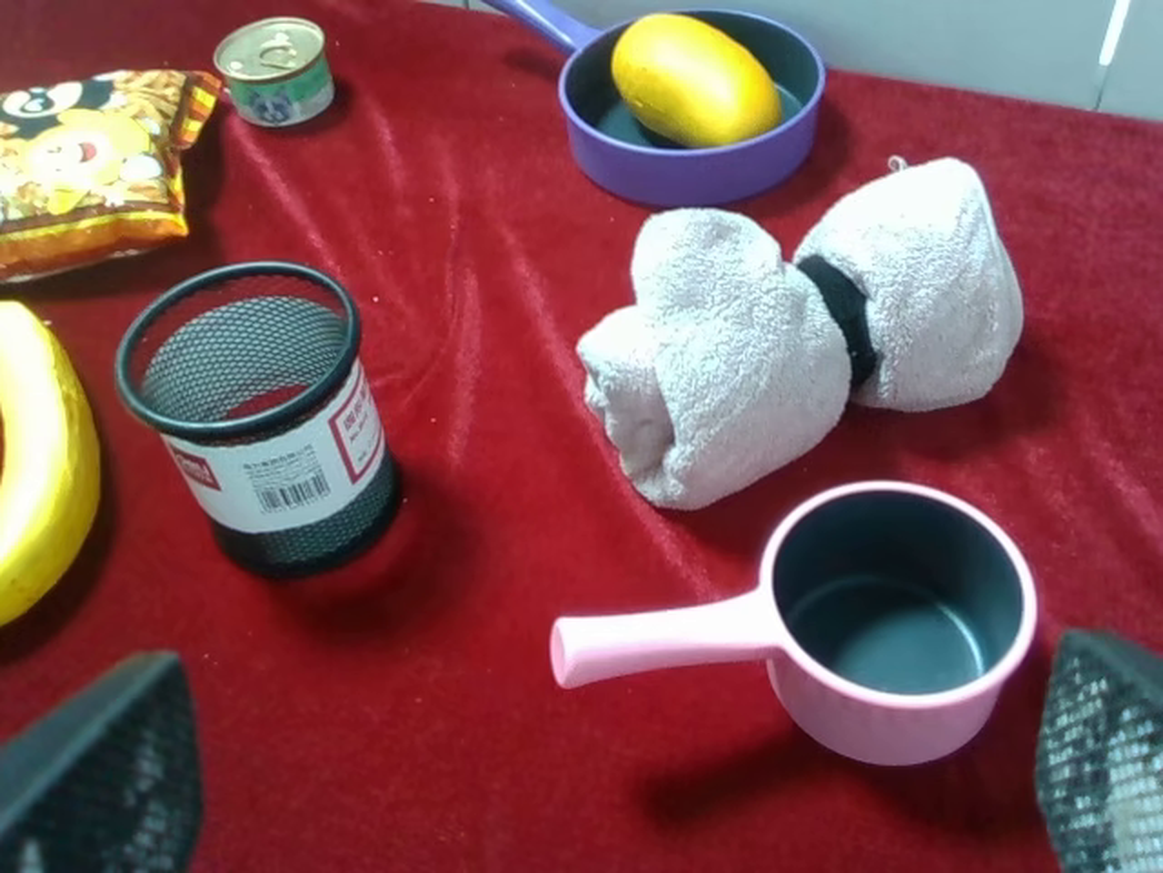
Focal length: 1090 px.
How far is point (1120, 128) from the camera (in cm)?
61.1
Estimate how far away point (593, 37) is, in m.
0.639
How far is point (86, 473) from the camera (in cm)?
48.1
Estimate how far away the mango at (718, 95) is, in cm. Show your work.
True size ≈ 10.2 cm
Edges: (617, 45), (776, 125)
Size in the image = √((776 − 617)² + (125 − 45)²) = 178 px
Distance = focal length × true size ÷ size in the image = 1090 × 10.2 ÷ 178 = 62.5 cm
